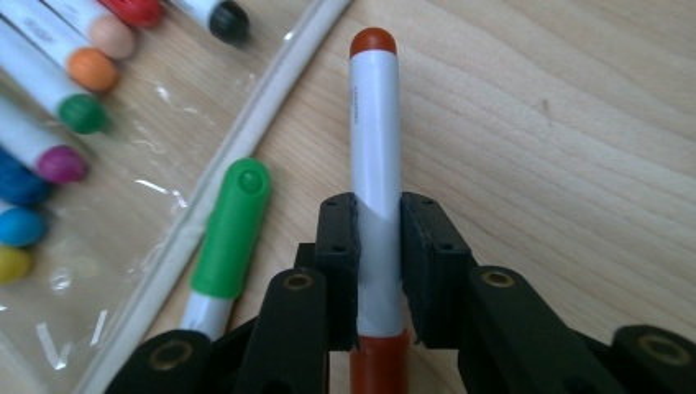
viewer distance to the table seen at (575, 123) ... 0.120 m
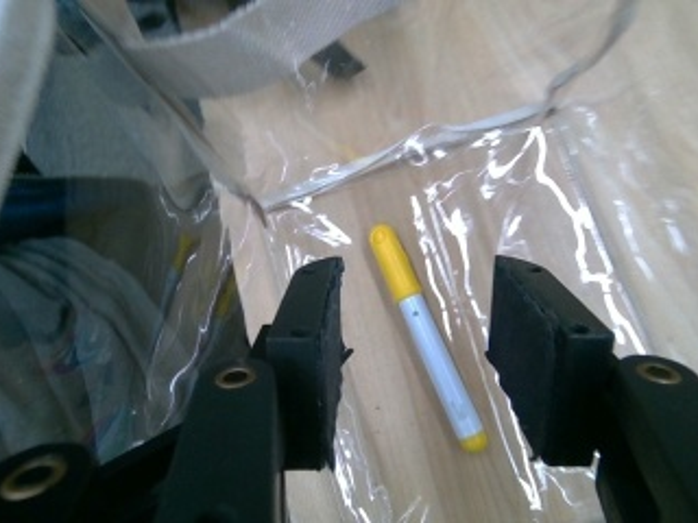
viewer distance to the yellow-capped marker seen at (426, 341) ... 0.258 m
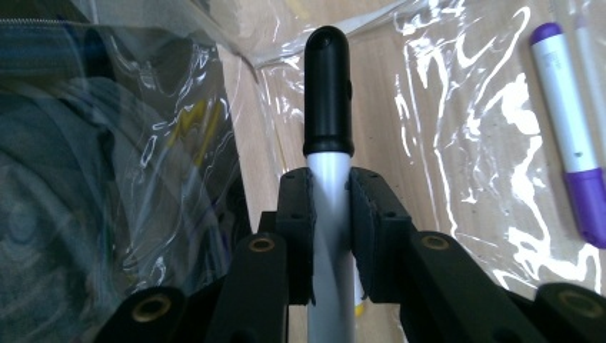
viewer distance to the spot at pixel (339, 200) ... 0.103 m
